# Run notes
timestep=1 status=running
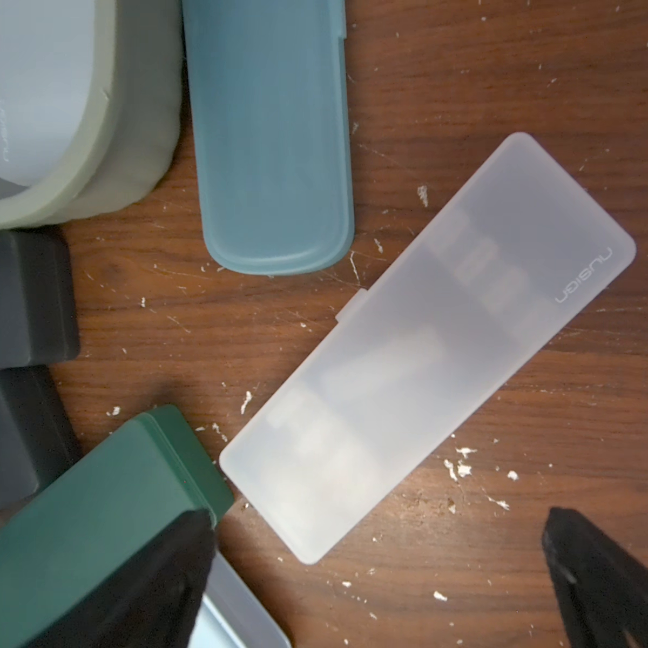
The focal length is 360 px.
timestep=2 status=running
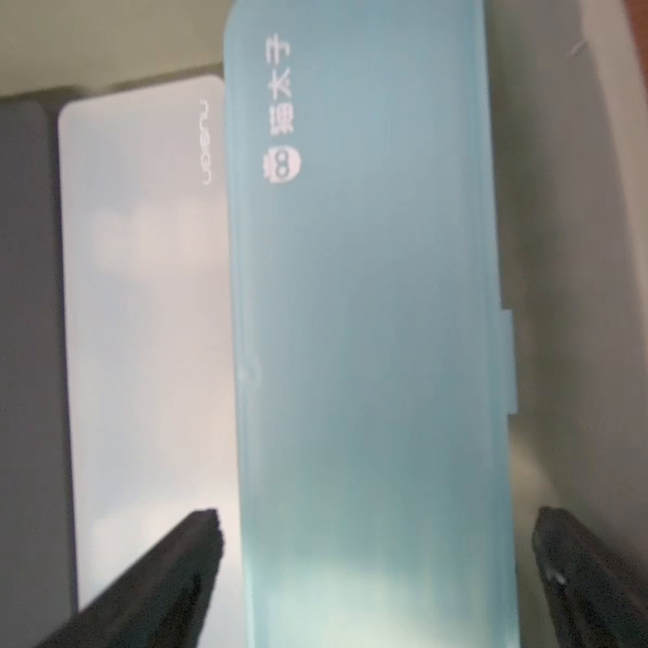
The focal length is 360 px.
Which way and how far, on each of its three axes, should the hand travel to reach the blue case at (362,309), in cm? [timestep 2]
right: 0.0cm / up: 4.8cm / forward: 2.7cm
